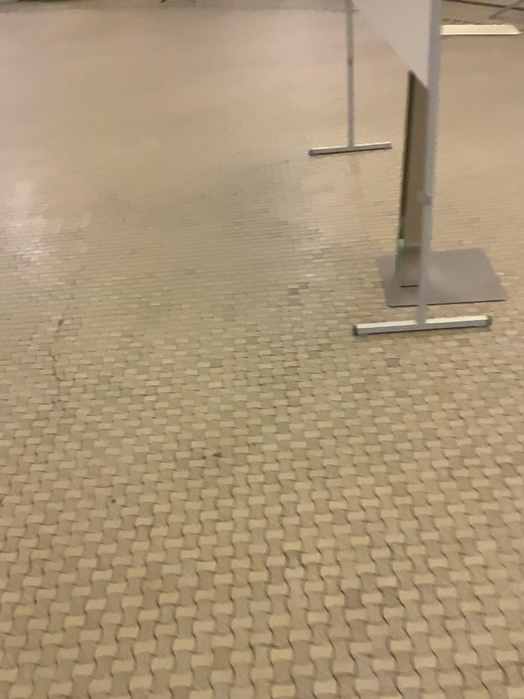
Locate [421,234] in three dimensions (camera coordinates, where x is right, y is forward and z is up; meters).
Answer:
(0.52, 2.45, 0.38)

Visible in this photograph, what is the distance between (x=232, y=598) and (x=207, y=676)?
19 cm

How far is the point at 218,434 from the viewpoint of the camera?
81.0 inches

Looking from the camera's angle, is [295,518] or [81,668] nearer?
[81,668]

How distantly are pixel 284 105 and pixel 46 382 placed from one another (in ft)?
10.1

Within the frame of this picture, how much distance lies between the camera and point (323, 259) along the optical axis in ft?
9.54

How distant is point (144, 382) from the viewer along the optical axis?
2309mm

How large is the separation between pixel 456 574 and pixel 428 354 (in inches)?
33.7

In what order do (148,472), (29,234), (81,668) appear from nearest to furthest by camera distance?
(81,668)
(148,472)
(29,234)

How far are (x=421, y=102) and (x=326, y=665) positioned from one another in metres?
1.75

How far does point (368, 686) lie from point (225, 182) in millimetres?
2780

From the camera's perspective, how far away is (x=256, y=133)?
4.35m

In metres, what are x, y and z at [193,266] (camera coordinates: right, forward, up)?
(-0.27, 2.96, 0.33)

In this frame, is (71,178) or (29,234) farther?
(71,178)

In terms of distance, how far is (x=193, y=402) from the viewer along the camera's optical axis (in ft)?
7.19

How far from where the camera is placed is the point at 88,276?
2.96 metres

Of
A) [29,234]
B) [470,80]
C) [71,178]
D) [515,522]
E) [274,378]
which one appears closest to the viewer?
[515,522]

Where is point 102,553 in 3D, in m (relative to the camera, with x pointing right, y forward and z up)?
(-0.37, 1.72, -0.48)

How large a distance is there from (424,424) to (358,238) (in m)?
1.22

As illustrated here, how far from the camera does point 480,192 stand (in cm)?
334

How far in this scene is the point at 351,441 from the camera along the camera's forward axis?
1982 millimetres

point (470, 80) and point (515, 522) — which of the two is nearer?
point (515, 522)

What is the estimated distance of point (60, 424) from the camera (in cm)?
217
